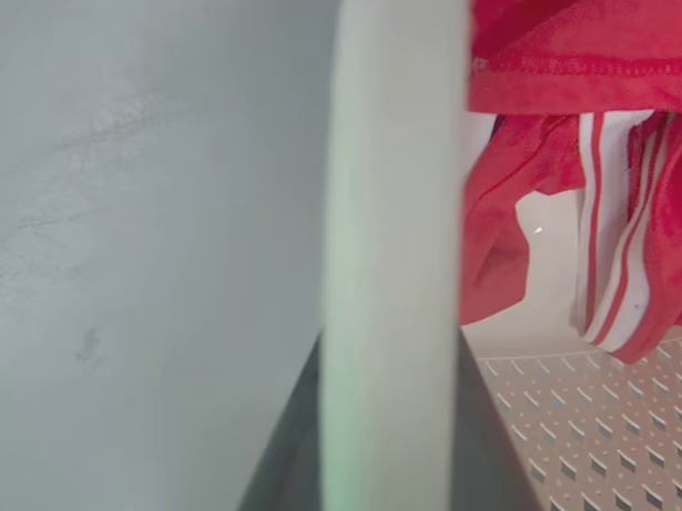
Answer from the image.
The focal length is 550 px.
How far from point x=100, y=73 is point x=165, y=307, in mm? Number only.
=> 107
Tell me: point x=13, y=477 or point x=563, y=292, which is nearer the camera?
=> point x=563, y=292
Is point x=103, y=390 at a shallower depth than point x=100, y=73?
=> nope
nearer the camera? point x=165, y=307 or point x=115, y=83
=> point x=115, y=83
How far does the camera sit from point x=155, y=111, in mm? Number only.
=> 227
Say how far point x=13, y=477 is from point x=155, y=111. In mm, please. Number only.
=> 221
